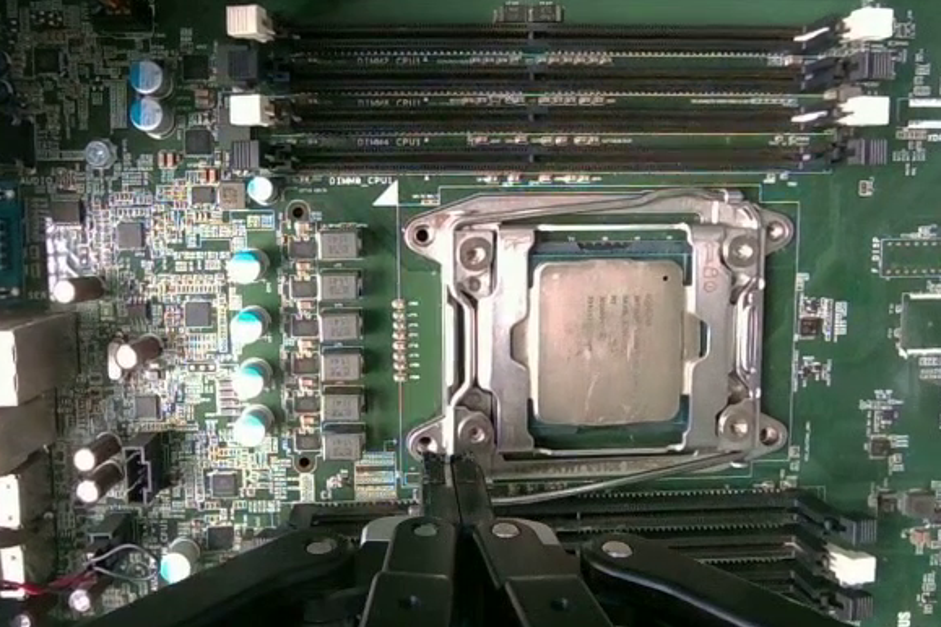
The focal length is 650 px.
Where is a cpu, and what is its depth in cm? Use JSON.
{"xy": [616, 343], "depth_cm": 16.6}
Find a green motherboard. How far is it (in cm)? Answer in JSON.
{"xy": [194, 192], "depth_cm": 16.6}
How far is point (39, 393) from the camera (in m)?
0.151
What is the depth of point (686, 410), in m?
0.169
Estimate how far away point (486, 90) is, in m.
0.166
